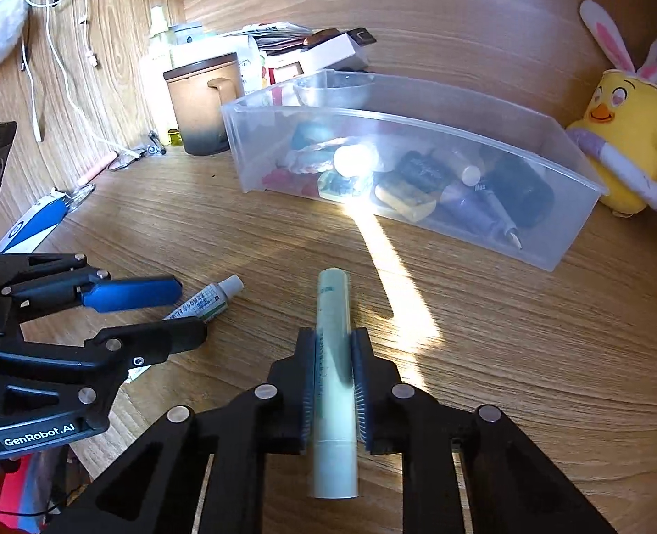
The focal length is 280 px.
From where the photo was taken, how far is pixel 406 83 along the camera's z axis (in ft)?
0.779

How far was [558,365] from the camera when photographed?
0.108 meters

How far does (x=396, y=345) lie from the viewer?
0.423 feet

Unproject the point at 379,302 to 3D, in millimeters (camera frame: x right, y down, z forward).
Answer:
(27, 19, 147)

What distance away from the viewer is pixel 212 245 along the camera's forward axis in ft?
0.608

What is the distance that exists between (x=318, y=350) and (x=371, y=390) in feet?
0.123

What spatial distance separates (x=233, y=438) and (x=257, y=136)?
0.613 ft

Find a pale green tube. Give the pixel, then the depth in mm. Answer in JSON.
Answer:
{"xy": [333, 344], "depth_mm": 112}

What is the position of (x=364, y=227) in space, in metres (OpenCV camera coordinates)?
(0.025, -0.027, 0.189)

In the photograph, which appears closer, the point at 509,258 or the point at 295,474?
the point at 295,474

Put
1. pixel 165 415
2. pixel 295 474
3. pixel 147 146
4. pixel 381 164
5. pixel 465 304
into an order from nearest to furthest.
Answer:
pixel 165 415 < pixel 295 474 < pixel 465 304 < pixel 381 164 < pixel 147 146

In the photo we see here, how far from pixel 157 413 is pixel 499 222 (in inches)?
8.50

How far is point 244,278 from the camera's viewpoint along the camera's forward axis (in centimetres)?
16.4

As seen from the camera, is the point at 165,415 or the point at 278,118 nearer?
the point at 165,415

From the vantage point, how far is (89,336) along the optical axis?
134mm

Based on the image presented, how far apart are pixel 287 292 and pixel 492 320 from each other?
0.373 ft

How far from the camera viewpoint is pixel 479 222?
159 mm

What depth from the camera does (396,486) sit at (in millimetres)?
84
